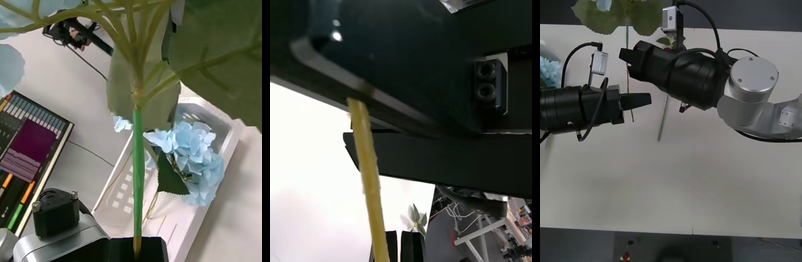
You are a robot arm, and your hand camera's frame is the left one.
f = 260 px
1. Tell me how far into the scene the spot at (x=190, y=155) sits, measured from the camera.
1.4 ft
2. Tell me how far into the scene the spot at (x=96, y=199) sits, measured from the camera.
7.2 ft
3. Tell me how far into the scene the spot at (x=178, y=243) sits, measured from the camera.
1.7 ft
